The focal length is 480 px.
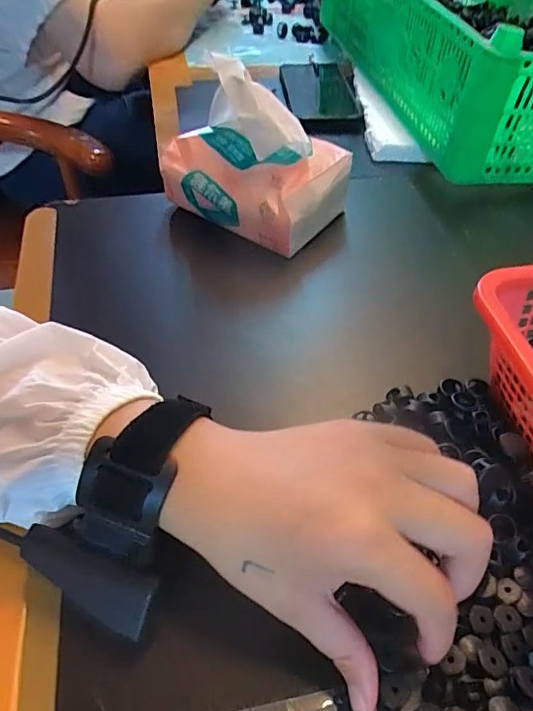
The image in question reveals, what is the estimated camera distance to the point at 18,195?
91.8 centimetres

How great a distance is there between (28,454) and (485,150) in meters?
0.45

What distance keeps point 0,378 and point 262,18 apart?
0.80 metres

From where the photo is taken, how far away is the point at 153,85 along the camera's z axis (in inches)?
27.90

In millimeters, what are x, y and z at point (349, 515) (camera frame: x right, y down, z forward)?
(31, 60, 162)

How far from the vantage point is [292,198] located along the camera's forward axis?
39.9 cm

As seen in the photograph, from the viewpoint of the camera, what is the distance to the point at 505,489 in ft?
0.76

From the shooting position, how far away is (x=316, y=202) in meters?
0.42

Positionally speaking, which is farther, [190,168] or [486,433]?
[190,168]

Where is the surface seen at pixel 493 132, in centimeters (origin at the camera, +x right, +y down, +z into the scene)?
(20.2, -18.4, 45.4)

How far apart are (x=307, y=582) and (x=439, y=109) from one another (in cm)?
49.9

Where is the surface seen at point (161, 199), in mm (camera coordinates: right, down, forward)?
(-91, -128, 469)

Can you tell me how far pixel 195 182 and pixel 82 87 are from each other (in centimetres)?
51.4

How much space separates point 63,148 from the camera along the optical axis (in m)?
0.74

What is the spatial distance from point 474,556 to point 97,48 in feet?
2.29

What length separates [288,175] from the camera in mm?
408

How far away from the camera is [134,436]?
20.1cm

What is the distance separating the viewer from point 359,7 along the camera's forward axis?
687mm

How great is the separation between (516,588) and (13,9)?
0.79m
